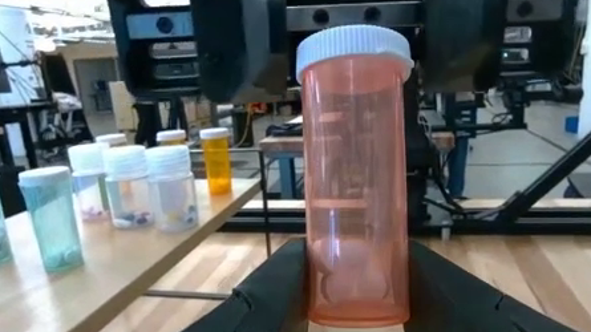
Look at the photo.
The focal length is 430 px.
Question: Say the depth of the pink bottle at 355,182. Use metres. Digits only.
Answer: 0.094

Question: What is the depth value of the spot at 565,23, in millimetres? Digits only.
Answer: 155

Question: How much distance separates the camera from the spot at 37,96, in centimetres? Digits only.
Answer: 437.0

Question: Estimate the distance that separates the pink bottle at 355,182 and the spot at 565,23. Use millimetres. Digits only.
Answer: 120

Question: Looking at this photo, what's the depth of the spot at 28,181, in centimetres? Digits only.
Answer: 26.3

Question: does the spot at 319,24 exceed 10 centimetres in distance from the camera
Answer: yes

